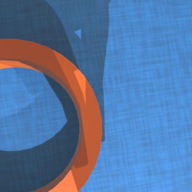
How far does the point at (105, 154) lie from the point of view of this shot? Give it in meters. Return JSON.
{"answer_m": 0.184}
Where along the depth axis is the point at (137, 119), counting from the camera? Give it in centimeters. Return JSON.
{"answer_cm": 18.9}
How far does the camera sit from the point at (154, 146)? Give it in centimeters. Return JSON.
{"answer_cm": 18.8}
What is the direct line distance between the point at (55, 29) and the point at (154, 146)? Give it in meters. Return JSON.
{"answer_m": 0.098}
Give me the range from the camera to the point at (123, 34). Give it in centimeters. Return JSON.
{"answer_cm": 19.3}
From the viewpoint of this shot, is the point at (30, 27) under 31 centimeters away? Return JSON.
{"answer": true}
